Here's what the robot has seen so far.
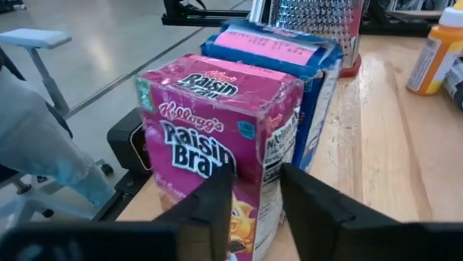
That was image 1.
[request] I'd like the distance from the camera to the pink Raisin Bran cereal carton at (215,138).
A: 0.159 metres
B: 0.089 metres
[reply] B
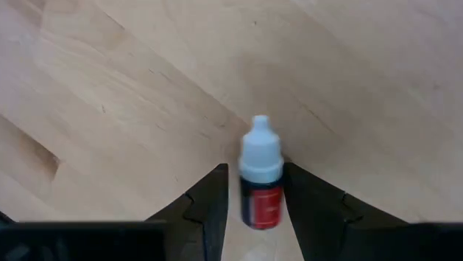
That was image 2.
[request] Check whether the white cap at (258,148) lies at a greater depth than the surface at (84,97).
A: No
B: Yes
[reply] A
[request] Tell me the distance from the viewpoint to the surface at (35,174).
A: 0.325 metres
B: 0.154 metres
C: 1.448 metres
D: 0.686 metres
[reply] B
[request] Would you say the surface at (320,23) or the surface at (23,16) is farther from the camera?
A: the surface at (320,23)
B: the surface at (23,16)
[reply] B
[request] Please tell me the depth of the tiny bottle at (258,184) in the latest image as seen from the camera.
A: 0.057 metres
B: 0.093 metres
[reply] B
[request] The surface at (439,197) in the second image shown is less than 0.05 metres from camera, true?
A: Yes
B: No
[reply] B
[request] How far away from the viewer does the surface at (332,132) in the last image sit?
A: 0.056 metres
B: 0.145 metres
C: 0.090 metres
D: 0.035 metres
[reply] C
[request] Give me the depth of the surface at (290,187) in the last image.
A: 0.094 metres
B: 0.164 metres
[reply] A
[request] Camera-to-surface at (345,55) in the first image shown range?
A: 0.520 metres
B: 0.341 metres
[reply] B
